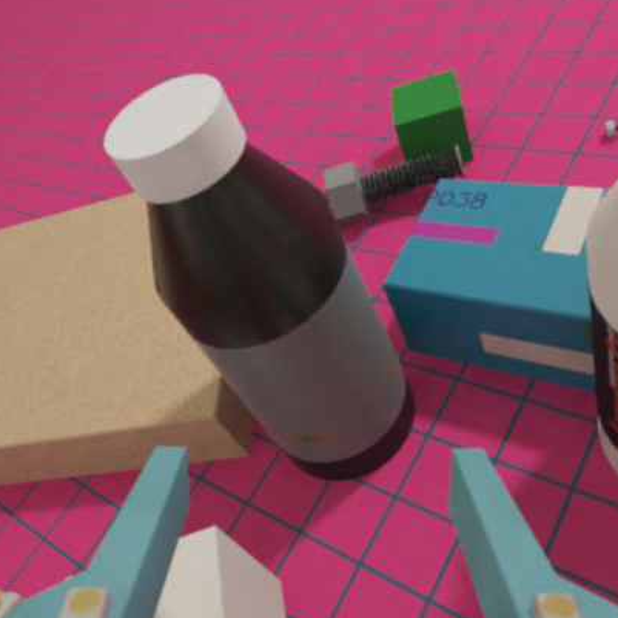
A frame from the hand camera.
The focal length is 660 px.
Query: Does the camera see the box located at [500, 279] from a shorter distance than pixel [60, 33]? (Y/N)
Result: Y
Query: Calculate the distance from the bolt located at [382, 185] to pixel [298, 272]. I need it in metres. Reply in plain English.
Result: I get 0.149 m.
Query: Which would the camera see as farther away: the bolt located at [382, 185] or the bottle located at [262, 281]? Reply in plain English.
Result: Probably the bolt.
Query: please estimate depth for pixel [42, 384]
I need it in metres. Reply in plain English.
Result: Estimated at 0.272 m.
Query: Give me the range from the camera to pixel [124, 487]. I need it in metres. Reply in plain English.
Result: Its depth is about 0.262 m.
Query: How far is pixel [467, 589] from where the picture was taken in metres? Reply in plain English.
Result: Around 0.193 m.
